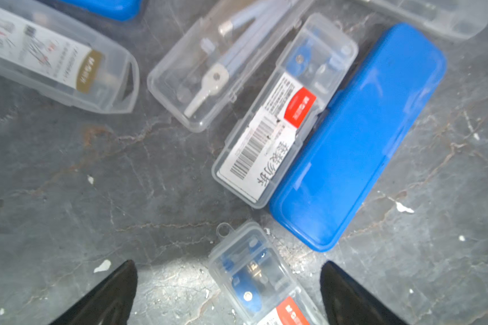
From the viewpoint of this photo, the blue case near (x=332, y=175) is 12.5 cm away.
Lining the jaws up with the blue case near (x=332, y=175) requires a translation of 6.7 cm right and 2.3 cm up.
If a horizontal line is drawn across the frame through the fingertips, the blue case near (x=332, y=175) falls above it.
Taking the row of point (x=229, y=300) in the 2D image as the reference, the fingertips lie above it.
